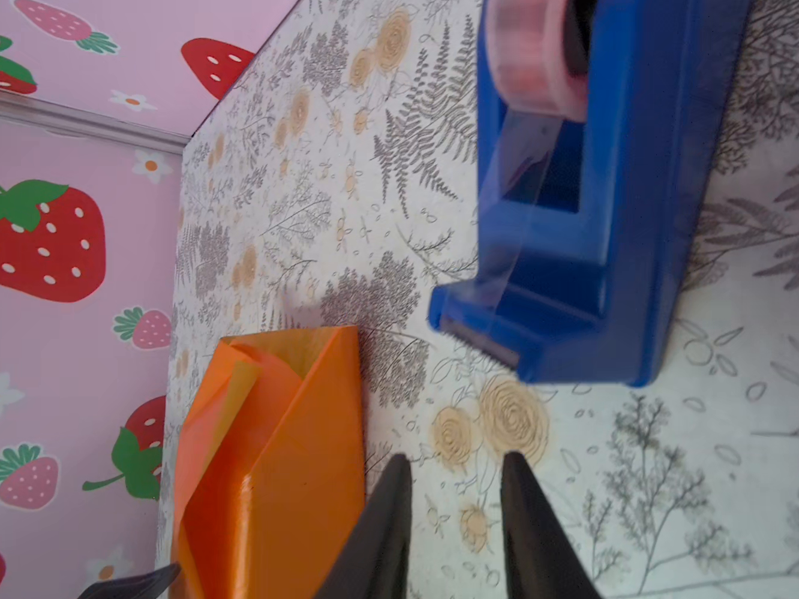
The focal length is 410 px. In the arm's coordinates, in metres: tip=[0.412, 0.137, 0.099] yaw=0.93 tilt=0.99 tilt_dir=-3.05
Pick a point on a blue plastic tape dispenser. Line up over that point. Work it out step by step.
Blue plastic tape dispenser: at (647, 210)
Where the gripper would land: (609, 422)
Error right in the picture ≈ 0.035 m
Error up in the picture ≈ 0.062 m
Picture right, in the arm's axes = (cos(yaw), sin(yaw)) = (cos(0.93), sin(0.93)) = (0.598, 0.802)
Picture up, in the arm's axes = (-sin(yaw), cos(yaw)) = (-0.802, 0.598)
Move = error right × picture right + error up × picture up = 0.035 × (0.598, 0.802) + 0.062 × (-0.802, 0.598) = (-0.029, 0.065) m
New position = tip + move = (0.412, 0.137) + (-0.029, 0.065) = (0.383, 0.202) m
Length of the move = √((-0.029)² + 0.065²) = 0.071 m
Lined up before moving (within 0.02 m)? 0.071 ≥ 0.02, so no
